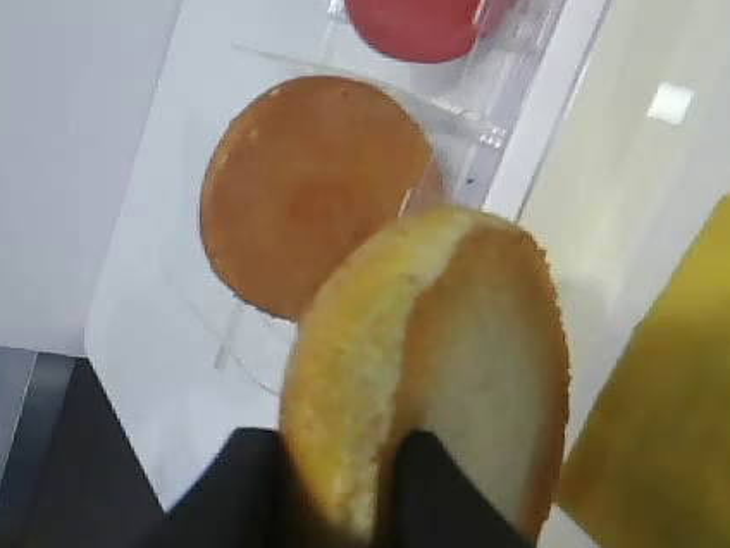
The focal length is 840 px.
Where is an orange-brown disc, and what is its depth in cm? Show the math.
Pixel: (324, 159)
Endpoints: (212, 263), (397, 105)
Size in pixels = √((397 − 212)² + (263 − 105)²) = 243 px
Real size ≈ 8.7 cm
Distance from the camera = focal length × real size ÷ size in pixels = 840 × 8.7 ÷ 243 = 30.1 cm
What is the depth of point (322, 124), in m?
0.29
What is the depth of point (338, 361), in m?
0.11
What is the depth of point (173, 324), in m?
0.56
